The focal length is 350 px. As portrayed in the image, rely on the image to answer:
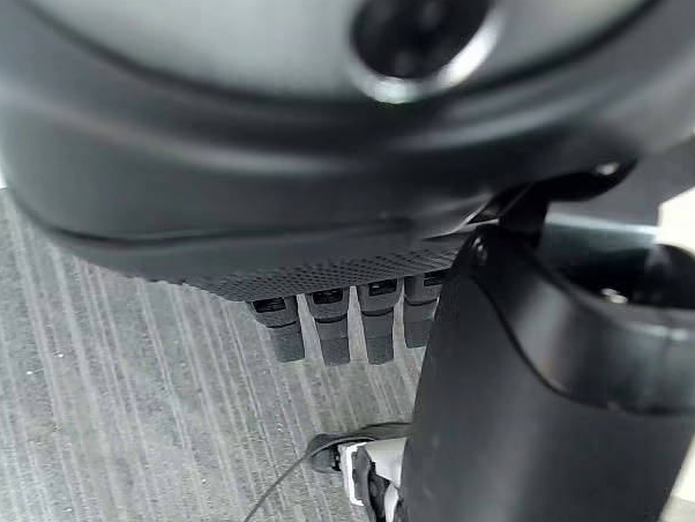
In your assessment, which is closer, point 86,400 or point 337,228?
point 337,228

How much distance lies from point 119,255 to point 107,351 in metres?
0.538

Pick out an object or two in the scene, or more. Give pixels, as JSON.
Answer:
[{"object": "grey floor", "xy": [107, 427]}]

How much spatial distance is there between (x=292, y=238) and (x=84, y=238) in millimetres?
36

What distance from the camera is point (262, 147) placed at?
0.165 feet

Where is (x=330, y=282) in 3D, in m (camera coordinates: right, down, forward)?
(-0.005, 0.006, 0.097)

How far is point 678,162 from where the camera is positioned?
50 mm

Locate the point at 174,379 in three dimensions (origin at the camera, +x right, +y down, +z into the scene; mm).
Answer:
(-242, 167, 498)

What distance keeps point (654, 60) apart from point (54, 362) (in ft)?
2.122

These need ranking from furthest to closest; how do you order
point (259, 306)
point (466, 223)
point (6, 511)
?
point (6, 511) > point (259, 306) > point (466, 223)

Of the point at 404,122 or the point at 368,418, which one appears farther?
the point at 368,418

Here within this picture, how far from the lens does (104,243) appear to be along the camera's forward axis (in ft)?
0.212

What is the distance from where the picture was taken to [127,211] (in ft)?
0.194

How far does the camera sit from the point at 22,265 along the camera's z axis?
50.8 centimetres

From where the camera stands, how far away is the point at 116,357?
499 millimetres

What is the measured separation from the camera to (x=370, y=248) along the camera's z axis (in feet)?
0.232

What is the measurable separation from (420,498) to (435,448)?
0.054 feet

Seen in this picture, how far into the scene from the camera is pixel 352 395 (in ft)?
1.651
